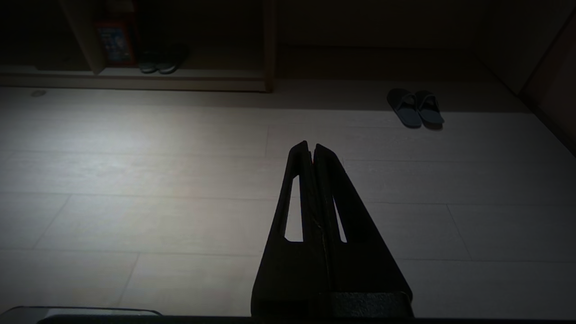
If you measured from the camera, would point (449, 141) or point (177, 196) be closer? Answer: Point (177, 196)
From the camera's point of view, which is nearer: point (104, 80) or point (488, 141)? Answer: Point (488, 141)
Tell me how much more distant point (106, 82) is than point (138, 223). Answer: 0.50 m
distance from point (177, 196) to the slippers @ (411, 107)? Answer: 1.04 m
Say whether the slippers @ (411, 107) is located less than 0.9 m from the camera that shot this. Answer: No
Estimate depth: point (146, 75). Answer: 1.35 m
